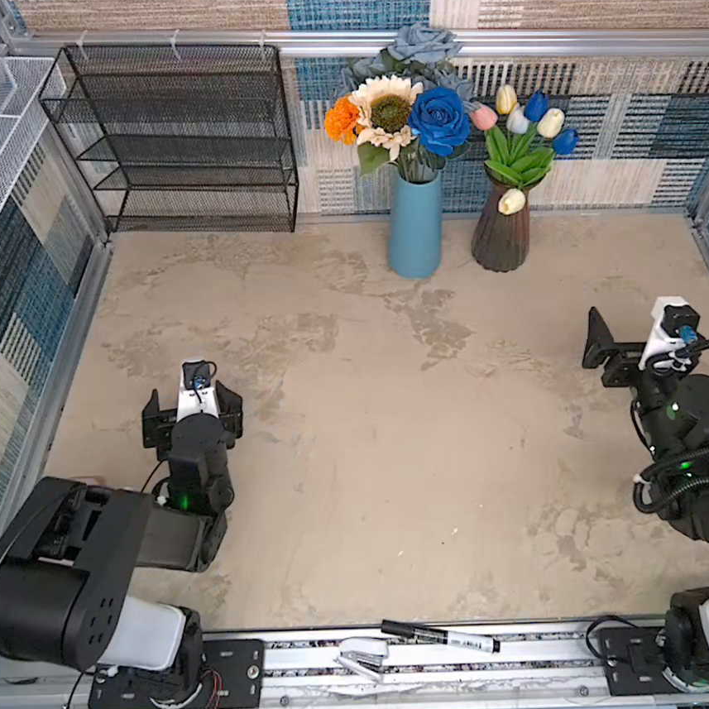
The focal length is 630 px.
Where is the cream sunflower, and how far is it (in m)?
(385, 112), 0.780 m
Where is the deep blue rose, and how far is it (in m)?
(443, 118), 0.706 m
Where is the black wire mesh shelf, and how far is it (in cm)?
(181, 139), 113.0 cm
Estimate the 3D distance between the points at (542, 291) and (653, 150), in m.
0.35
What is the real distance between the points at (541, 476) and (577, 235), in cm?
50.2
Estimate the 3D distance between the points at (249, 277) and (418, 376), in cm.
36.5
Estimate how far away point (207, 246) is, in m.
1.20
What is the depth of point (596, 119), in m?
1.14
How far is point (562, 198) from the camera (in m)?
1.27
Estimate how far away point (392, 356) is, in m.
1.04
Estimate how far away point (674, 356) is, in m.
0.71
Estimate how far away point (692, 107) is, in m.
1.11
